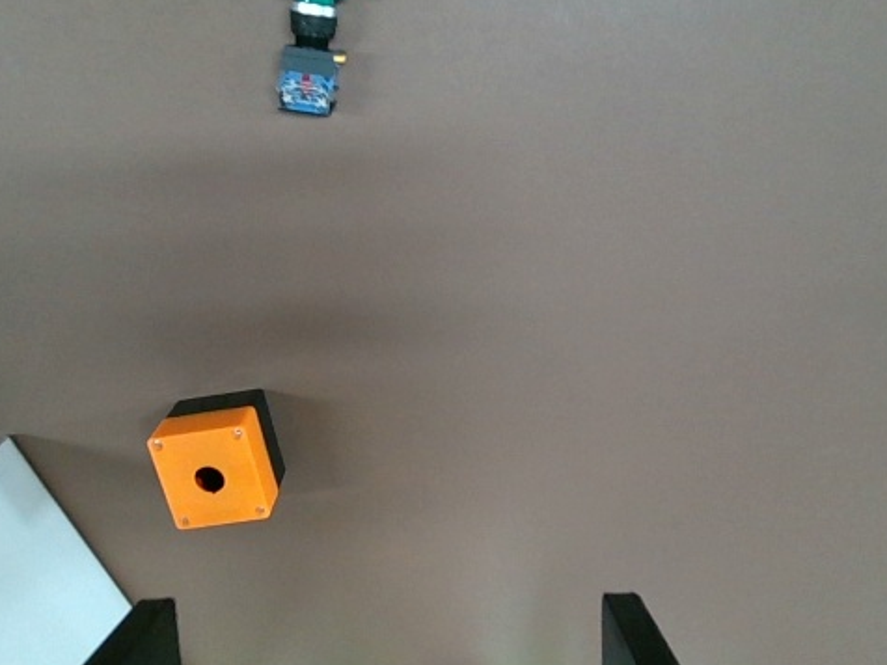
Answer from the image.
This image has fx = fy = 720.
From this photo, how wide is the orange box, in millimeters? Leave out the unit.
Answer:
91
